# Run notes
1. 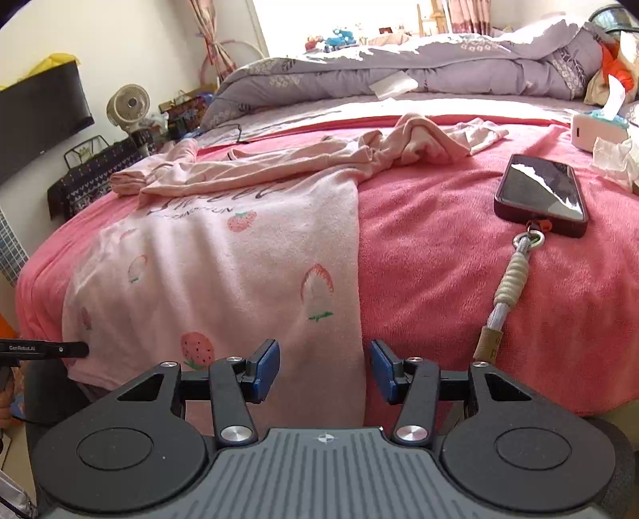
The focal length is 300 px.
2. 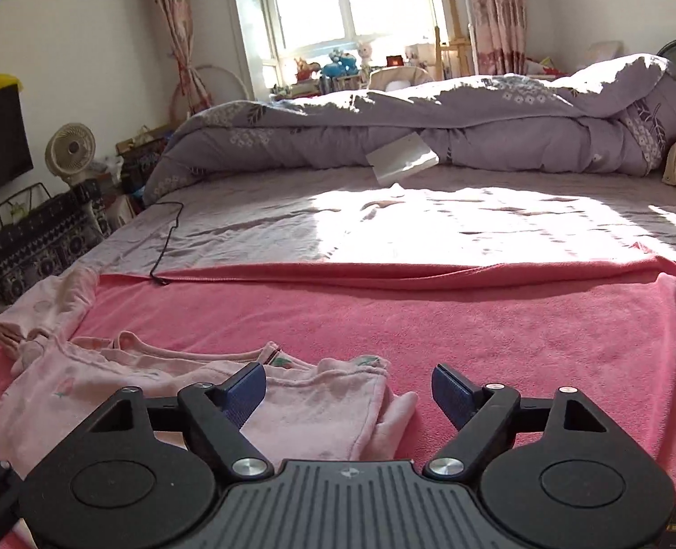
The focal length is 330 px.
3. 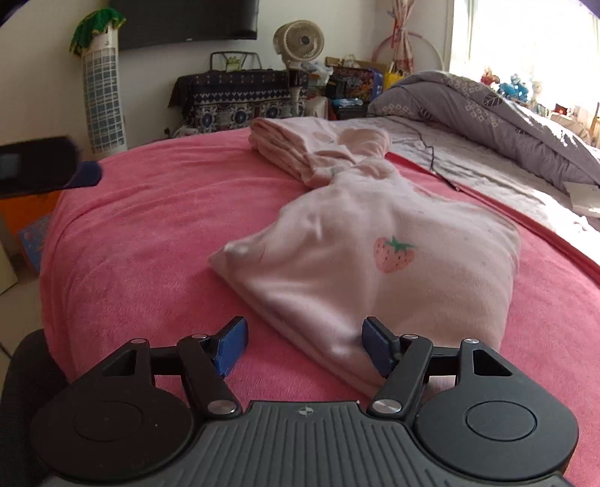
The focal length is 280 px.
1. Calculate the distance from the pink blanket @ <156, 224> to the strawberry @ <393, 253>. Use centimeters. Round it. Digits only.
21
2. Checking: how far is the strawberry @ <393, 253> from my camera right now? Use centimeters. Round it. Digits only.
18
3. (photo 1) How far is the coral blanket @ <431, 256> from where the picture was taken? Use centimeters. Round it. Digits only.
18
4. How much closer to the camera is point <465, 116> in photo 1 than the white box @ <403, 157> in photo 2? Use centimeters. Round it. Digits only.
21
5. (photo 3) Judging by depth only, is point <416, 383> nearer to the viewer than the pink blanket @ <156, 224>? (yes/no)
Yes
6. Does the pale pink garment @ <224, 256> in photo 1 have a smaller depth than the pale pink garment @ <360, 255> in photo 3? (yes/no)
No
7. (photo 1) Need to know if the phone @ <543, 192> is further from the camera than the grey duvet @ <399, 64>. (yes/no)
No
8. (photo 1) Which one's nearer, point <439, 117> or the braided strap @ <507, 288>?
braided strap @ <507, 288>
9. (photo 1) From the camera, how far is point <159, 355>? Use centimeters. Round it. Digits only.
21
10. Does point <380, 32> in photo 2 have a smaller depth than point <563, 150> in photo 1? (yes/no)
No
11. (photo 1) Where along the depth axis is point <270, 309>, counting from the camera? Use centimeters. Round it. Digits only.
19
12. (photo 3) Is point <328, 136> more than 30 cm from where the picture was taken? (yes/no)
Yes
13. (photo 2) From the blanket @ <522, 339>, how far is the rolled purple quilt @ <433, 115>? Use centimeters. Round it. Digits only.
66
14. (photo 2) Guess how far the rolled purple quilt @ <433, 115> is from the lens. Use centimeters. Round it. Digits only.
74
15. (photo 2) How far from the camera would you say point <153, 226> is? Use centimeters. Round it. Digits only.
72
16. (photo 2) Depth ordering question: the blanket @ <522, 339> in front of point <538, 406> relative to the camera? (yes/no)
No
